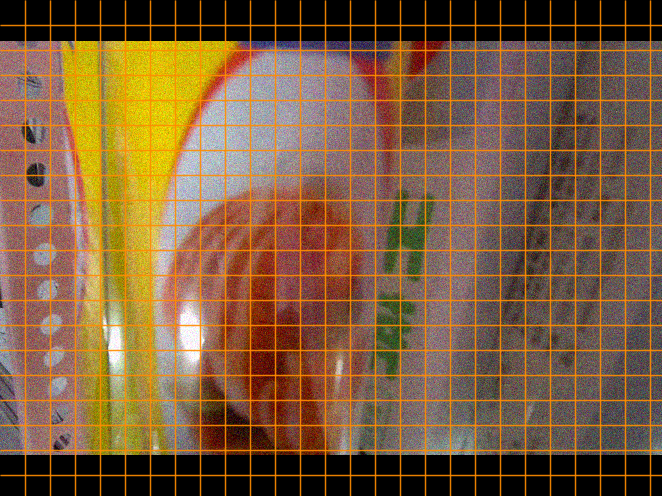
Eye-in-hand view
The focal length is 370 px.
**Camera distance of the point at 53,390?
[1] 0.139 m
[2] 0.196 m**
1

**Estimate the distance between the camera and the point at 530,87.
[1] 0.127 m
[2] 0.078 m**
2

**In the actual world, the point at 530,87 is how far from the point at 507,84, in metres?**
0.004 m.

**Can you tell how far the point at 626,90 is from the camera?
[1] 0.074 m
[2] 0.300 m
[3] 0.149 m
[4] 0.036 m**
1

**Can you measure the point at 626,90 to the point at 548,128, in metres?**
0.012 m.

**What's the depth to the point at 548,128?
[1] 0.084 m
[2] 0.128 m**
1

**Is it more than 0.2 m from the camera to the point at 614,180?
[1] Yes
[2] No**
2

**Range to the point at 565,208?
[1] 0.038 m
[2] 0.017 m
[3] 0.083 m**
3

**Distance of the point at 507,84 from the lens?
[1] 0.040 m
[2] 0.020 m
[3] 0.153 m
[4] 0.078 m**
4

